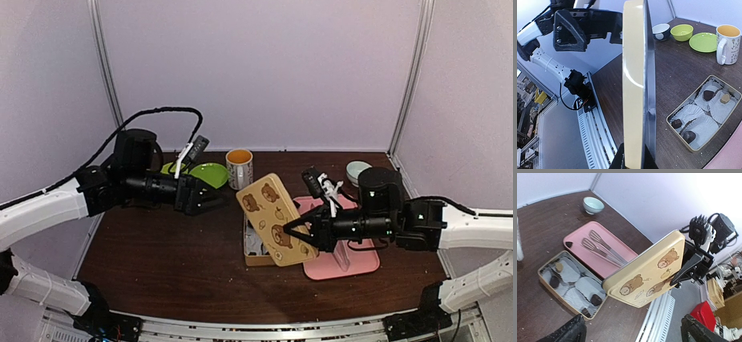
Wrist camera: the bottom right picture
The off-center distance of the chocolate at (554, 282) from the gripper centerline is 22.8 centimeters left.
